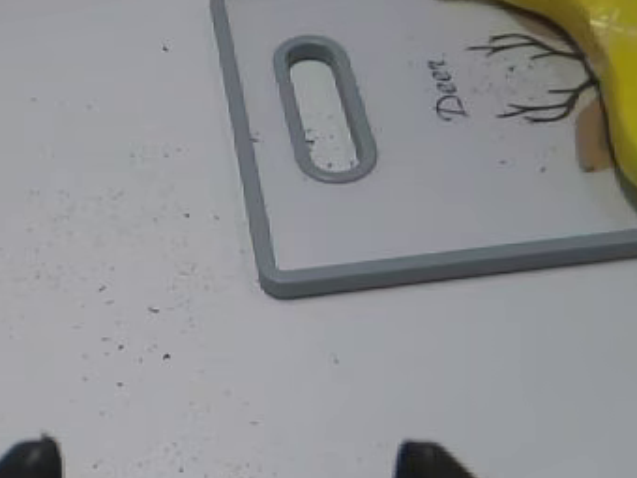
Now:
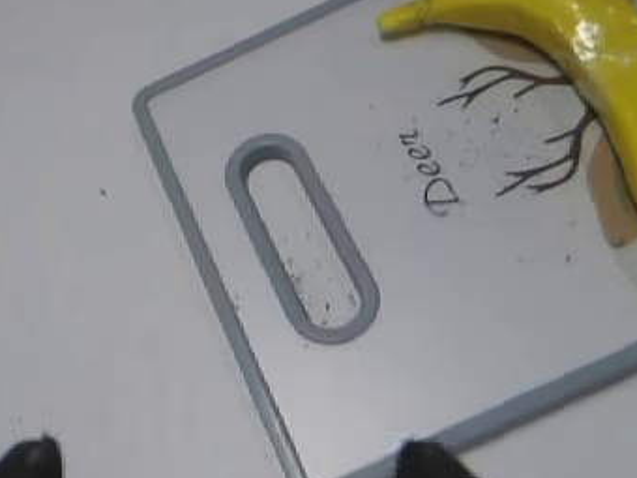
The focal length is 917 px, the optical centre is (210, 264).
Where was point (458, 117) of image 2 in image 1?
[481, 60]
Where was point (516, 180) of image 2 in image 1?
[516, 111]
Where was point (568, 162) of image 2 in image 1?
[563, 108]
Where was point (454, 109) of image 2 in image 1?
[479, 55]
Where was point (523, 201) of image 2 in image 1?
[518, 125]
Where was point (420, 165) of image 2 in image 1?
[439, 84]
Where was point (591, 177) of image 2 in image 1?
[578, 122]
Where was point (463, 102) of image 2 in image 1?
[488, 52]
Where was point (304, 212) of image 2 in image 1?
[332, 96]
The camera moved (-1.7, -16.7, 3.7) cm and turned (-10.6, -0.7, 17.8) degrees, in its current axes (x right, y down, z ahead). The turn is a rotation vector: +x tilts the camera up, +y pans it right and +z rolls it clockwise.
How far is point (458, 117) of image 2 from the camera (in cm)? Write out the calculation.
Same point in image 1: (481, 60)
Lens distortion: small
Corrected for the turn = (481, 60) rotated by (10.6, 0.7, -17.8) degrees = (404, -209)
Disparity in y = -209 − 117 = -326 px
Pixels from centre = -209 − 264 = -473 px
Depth = (focal length × move down − pixels from centre × move ahead) ÷ disparity = (917 × (-16.7) − (-473) × 3.7) ÷ (-326) = (-15313.9 − (-1750.1)) ÷ (-326) = -13563.8 ÷ (-326) = 41.6 cm
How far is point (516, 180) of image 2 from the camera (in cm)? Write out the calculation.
Same point in image 1: (516, 111)
Lens distortion: small
Corrected for the turn = (516, 111) rotated by (10.6, 0.7, -17.8) degrees = (454, -165)
Disparity in y = -165 − 180 = -345 px
Pixels from centre = -165 − 264 = -429 px
Depth = (focal length × move down − pixels from centre × move ahead) ÷ disparity = (917 × (-16.7) − (-429) × 3.7) ÷ (-345) = (-15313.9 − (-1587.3)) ÷ (-345) = -13726.6 ÷ (-345) = 39.8 cm
